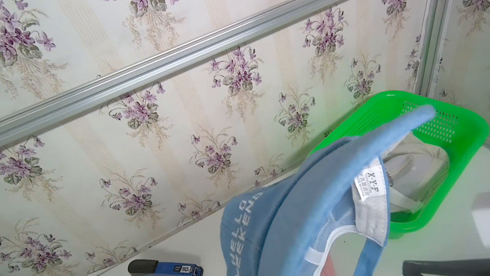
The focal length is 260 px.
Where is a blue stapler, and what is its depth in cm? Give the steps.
Position in the image: (153, 274)
Endpoints: (130, 273), (202, 273)
Size in the image = 202 - 130 = 72 px
True size ≈ 15.1 cm
Depth = focal length · true size / size in the image = 260 · 15.1 / 72 = 54.5 cm
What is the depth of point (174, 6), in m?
0.466
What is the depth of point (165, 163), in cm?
60.8
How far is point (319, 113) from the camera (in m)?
0.728
